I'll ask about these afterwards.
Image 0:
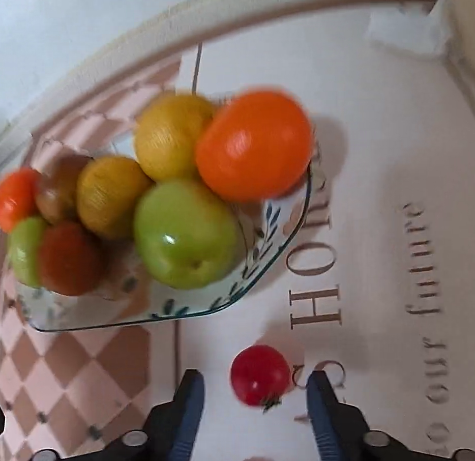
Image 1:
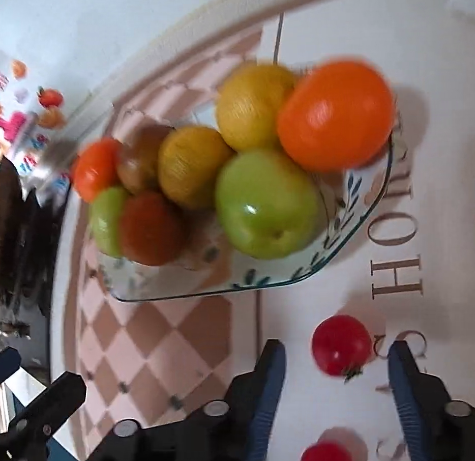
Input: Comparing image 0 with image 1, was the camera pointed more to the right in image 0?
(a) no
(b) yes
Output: b
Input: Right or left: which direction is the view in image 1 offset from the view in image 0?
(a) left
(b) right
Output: a
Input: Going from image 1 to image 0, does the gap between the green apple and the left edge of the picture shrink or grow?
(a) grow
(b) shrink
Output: b
